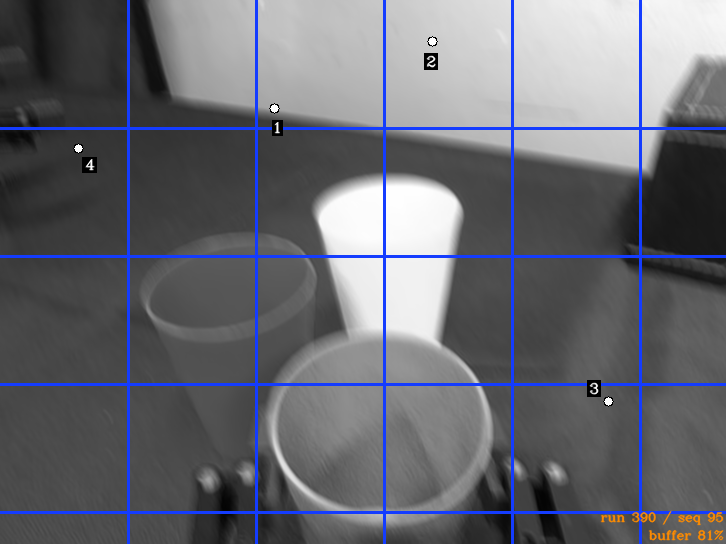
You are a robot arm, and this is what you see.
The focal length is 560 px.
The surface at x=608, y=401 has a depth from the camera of twenty-six centimetres.
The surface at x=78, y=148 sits fifty-seven centimetres from the camera.
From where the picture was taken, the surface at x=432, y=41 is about seventy-seven centimetres away.
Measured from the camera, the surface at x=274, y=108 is ninety-seven centimetres away.
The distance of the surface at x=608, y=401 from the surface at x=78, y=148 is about fifty-four centimetres.
